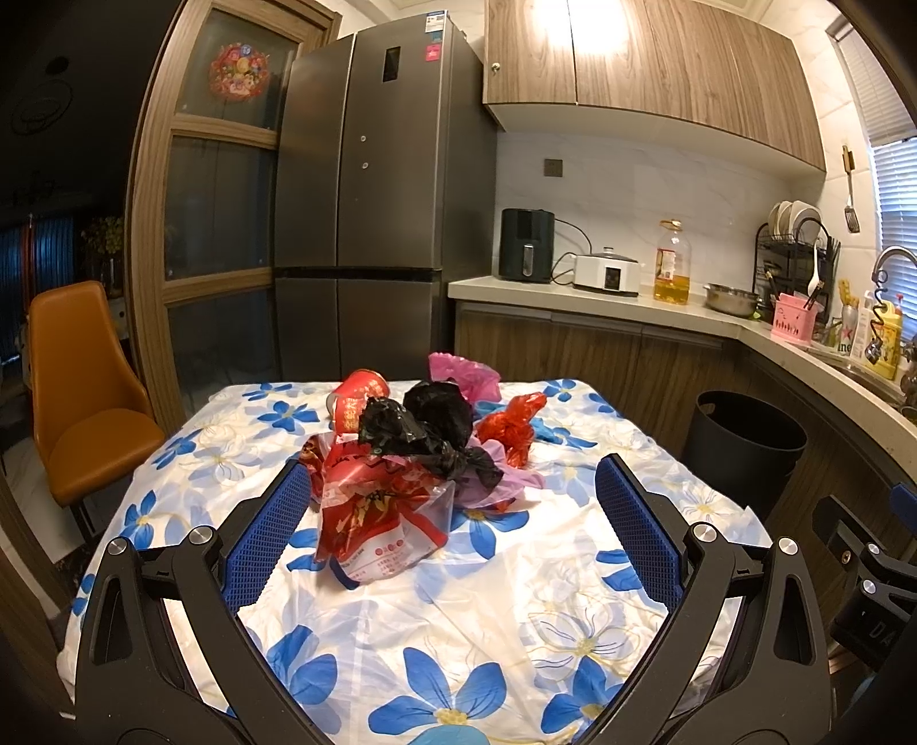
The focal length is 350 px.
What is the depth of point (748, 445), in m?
0.33
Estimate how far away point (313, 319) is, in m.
1.22
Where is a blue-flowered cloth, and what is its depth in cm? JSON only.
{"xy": [510, 635], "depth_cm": 21.0}
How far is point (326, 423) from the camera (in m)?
0.50
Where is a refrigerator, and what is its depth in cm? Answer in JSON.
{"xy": [387, 159], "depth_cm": 94.5}
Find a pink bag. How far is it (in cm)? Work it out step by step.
Location: (479, 384)
Opposite edges: (430, 354), (501, 398)
Span in pixels = √((501 − 430)² + (398 − 354)²) = 84 px
Real span ≈ 13.1 cm
Depth = focal length × real span ÷ span in pixels = 350 × 13.1 ÷ 84 = 54.6 cm
